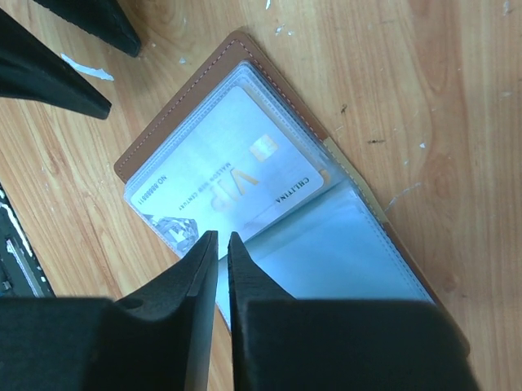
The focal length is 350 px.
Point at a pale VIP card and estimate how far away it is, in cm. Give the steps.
Location: (236, 175)
Edge pixels: (182, 141), (263, 228)
Apparent size = sqrt((263 - 182)^2 + (228 - 141)^2) = 119 px
Physical size: about 5.4 cm
Depth = focal length * physical size / apparent size = 350 * 5.4 / 119 = 15.9 cm
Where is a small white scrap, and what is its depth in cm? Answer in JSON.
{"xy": [99, 73], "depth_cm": 17.9}
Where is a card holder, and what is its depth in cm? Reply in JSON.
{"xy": [236, 133], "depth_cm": 14.8}
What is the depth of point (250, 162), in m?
0.150
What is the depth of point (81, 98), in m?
0.139
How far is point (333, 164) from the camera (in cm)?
14.3
